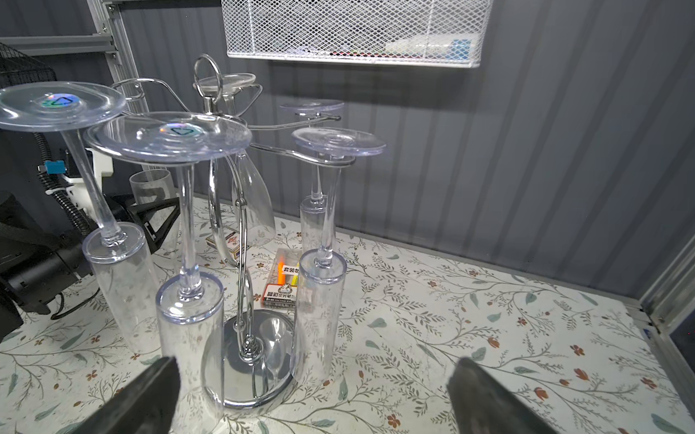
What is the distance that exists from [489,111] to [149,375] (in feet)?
1.83

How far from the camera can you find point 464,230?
61.8cm

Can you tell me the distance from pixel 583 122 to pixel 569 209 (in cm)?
14.4

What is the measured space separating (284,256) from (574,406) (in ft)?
1.58

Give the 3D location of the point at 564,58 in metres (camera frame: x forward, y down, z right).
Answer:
(0.440, -0.216, 0.310)

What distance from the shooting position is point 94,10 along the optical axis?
0.58m

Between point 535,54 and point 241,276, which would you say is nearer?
point 241,276

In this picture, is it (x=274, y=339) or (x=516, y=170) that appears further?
(x=516, y=170)

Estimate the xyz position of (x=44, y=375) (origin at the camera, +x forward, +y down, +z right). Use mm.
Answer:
(347, 213, -430)

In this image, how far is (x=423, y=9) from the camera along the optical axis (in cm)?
37.6

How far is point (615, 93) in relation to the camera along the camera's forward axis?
44.6 centimetres

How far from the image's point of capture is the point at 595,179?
1.657 ft

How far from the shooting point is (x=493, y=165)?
53.8 centimetres

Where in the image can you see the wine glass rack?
(260,372)

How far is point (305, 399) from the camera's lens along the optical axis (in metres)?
0.36

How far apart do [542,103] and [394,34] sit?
0.847ft

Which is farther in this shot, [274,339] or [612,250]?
[612,250]

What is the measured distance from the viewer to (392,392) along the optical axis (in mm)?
381
